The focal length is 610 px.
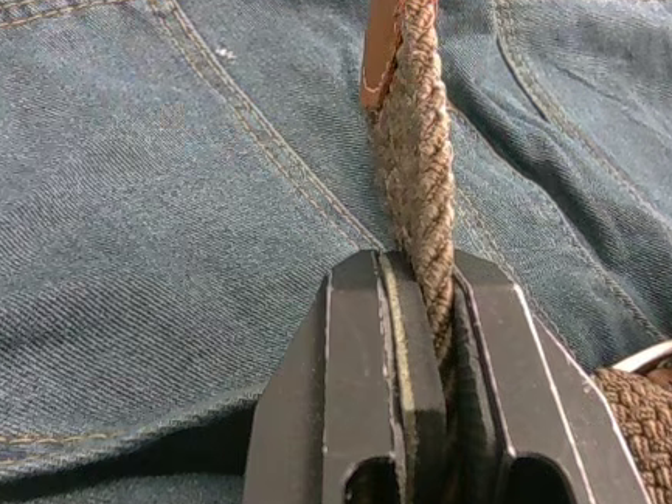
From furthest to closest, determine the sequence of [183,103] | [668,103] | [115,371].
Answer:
[668,103], [183,103], [115,371]

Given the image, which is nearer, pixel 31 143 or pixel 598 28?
pixel 31 143

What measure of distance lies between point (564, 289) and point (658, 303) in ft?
0.12

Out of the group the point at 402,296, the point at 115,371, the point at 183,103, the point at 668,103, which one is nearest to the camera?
the point at 402,296

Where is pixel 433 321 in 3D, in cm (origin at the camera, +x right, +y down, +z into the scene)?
(1.2, 0.8, 7.2)

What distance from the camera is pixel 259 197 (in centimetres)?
17.6

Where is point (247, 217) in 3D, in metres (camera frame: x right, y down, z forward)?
(-0.024, -0.009, 0.168)

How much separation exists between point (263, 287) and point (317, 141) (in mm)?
68

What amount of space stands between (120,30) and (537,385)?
191 mm

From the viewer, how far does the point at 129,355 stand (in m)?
0.13

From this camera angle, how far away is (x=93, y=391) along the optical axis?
125 mm

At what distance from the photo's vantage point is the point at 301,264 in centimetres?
16.2

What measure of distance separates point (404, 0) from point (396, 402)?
0.05m

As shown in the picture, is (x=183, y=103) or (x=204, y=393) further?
(x=183, y=103)

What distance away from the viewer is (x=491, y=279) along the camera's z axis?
7.3cm

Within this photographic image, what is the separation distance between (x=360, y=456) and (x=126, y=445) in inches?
2.78

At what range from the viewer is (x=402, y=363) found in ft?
0.21

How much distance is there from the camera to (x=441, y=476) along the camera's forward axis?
6.3 cm

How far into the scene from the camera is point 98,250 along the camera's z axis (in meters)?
0.14

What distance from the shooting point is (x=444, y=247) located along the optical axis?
7.5 centimetres

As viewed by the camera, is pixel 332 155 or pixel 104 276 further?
pixel 332 155

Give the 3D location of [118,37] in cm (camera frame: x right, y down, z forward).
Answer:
(-7.0, -6.9, 20.2)

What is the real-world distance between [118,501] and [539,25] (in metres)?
0.28
